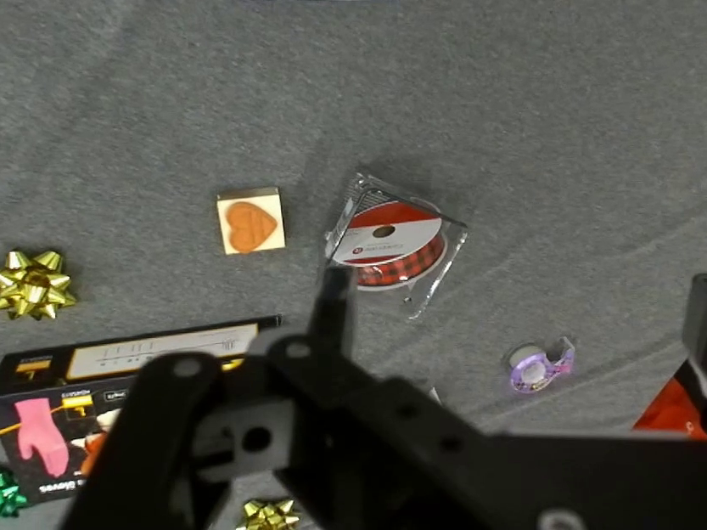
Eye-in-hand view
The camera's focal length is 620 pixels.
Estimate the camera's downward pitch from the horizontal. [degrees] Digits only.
58
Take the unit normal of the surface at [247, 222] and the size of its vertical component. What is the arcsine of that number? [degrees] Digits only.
86
